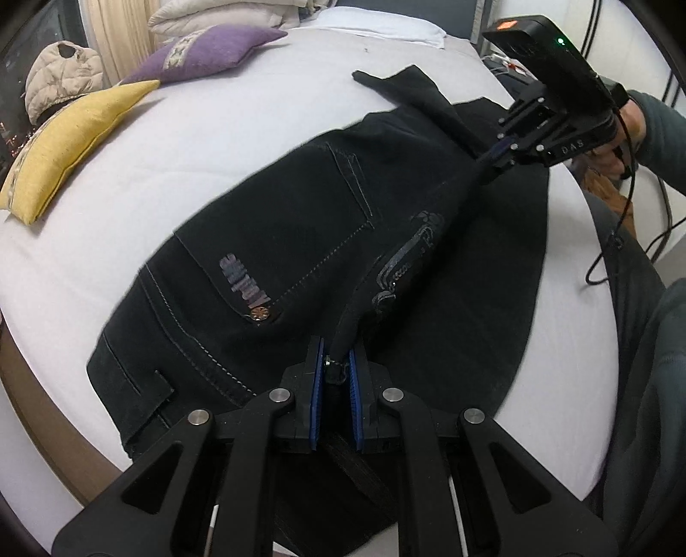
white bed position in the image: 214,128
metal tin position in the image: Can't see any metal tin
